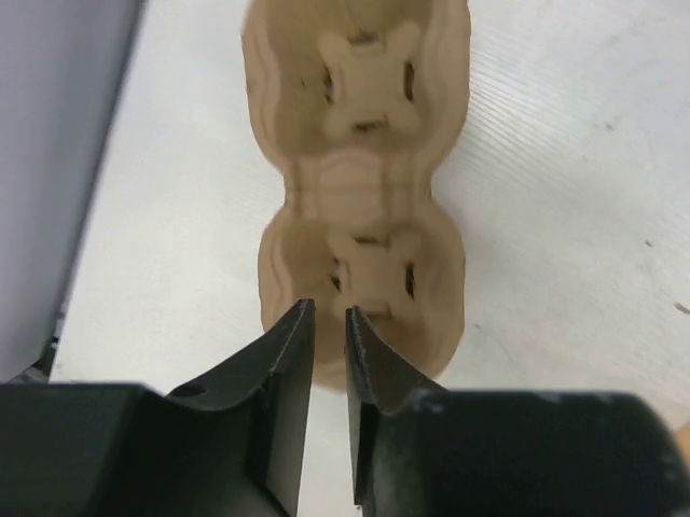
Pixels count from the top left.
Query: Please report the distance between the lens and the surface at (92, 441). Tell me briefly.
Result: About 3.3 cm.
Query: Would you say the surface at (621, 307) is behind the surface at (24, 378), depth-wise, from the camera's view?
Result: No.
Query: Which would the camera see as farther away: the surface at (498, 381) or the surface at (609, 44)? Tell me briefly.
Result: My answer is the surface at (498, 381).
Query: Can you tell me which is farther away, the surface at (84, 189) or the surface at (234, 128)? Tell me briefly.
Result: It's the surface at (84, 189).
